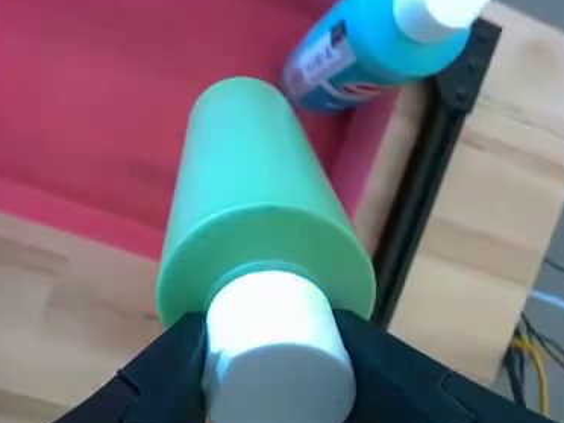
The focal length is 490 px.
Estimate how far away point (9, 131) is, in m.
0.308
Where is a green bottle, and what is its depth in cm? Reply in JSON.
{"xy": [267, 264], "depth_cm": 10.0}
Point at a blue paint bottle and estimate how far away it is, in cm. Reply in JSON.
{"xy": [388, 37], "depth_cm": 19.4}
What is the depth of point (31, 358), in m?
0.330
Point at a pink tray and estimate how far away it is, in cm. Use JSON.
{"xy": [47, 75], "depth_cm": 30.6}
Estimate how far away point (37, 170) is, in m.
0.313
